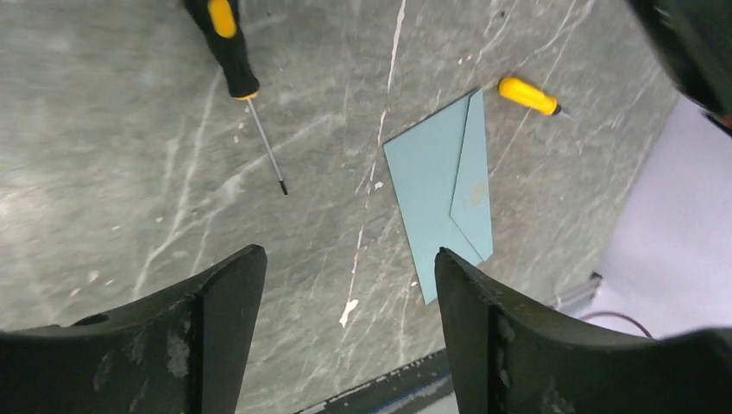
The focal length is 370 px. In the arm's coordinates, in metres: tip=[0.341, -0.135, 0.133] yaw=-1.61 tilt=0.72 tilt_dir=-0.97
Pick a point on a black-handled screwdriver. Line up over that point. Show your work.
Black-handled screwdriver: at (217, 29)
Spot straight below the gripper: (244, 160)
Error right in the picture ≈ -0.011 m
Error up in the picture ≈ 0.078 m
Picture right, in the arm's axes = (cos(yaw), sin(yaw)) = (cos(-1.61), sin(-1.61)) = (-0.039, -0.999)
Picture up, in the arm's axes = (-sin(yaw), cos(yaw)) = (0.999, -0.039)
Move = error right × picture right + error up × picture up = -0.011 × (-0.039, -0.999) + 0.078 × (0.999, -0.039) = (0.078, 0.008) m
Goal = tip + move = (0.341, -0.135) + (0.078, 0.008) = (0.419, -0.127) m
Distance to move = √(0.078² + 0.008²) = 0.078 m
Lined up before moving (within 0.02 m)? 0.078 ≥ 0.02, so no
